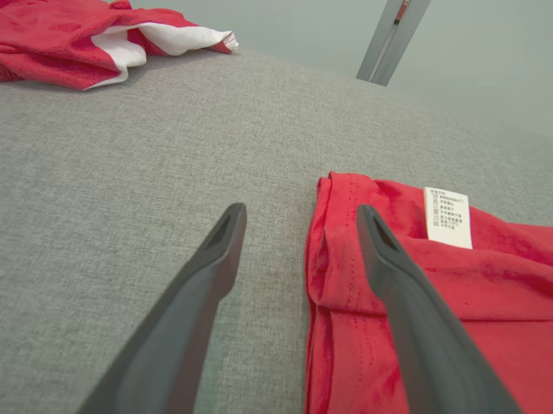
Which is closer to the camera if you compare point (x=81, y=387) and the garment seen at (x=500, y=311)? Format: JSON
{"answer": "point (x=81, y=387)"}
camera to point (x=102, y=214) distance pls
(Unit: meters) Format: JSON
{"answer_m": 0.148}
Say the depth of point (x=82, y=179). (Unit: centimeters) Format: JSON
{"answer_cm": 15.9}
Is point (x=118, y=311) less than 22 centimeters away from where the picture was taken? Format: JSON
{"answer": true}
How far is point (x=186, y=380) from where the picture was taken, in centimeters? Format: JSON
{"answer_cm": 6.3}
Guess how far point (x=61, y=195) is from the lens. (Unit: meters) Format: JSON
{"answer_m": 0.151}
